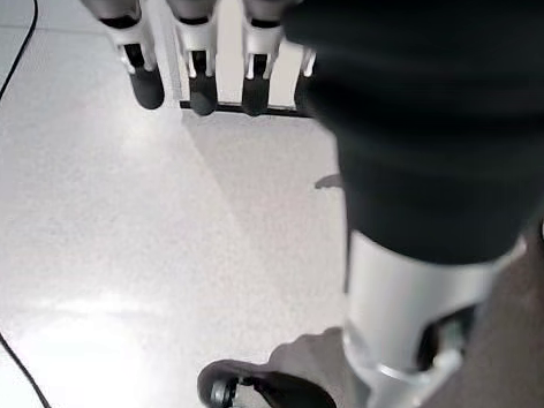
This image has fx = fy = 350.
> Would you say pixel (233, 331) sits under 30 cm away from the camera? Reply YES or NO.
NO.
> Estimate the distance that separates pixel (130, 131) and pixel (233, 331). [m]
0.380 m.
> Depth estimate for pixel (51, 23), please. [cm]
67.2 cm.
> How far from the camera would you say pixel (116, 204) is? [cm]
54.8 cm.
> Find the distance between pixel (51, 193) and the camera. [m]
0.543 m.
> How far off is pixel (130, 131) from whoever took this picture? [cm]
60.1 cm.
